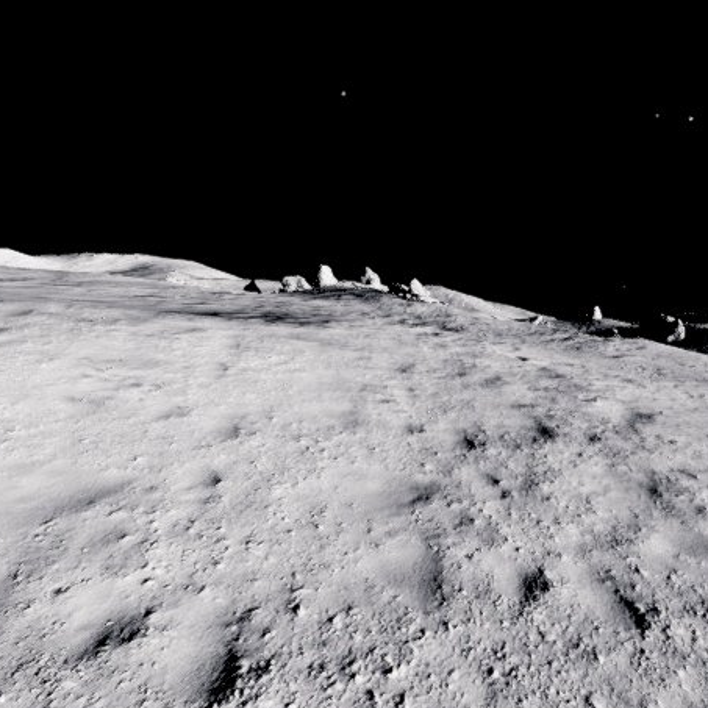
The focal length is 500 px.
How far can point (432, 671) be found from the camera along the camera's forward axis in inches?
166

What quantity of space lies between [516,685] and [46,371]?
8384 millimetres

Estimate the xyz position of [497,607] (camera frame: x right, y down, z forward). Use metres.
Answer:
(1.49, 2.61, 5.00)

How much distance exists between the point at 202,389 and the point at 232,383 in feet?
2.16

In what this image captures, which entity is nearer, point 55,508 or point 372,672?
point 372,672

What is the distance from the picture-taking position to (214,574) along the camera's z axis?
521 cm

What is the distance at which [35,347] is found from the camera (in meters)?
9.55

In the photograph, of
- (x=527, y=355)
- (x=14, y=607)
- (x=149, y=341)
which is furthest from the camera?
(x=527, y=355)

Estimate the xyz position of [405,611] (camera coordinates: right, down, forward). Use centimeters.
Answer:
(52, 253, 486)

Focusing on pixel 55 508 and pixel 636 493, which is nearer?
pixel 55 508

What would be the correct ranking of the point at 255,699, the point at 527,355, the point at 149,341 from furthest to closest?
the point at 527,355, the point at 149,341, the point at 255,699

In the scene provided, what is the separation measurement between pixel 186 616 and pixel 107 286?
26.5 metres

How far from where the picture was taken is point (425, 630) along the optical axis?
15.3ft

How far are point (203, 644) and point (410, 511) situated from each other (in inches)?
117

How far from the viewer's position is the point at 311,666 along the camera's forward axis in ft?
13.8

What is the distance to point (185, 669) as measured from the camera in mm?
4143

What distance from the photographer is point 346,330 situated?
57.1 feet

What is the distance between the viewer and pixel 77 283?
28.2m

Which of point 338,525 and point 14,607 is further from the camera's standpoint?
point 338,525

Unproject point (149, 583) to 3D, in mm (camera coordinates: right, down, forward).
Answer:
(-1934, 2211, 5013)

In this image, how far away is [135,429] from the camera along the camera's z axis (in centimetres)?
770

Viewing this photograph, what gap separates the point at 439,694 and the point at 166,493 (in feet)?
12.8

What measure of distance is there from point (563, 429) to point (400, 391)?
12.0 ft
